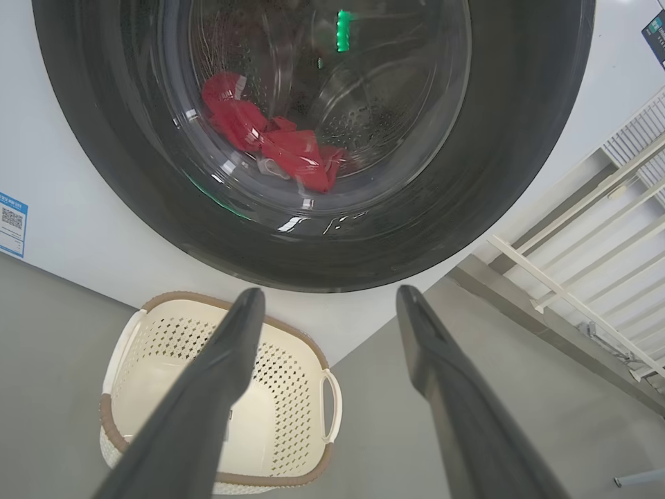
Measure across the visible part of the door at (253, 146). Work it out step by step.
True size ≈ 47.9 cm
Edge pixels: (82, 146), (553, 146)
Size in the image = 553 − 82 = 471 px
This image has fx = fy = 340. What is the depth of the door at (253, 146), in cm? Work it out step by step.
Depth = focal length × true size / size in the image = 340 × 47.9 / 471 = 34.6 cm
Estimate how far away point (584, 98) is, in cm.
34.1
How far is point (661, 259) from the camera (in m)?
1.28
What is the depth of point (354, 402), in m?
0.70
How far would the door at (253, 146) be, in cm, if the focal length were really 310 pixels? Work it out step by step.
Depth = focal length × true size / size in the image = 310 × 47.9 / 471 = 31.5 cm
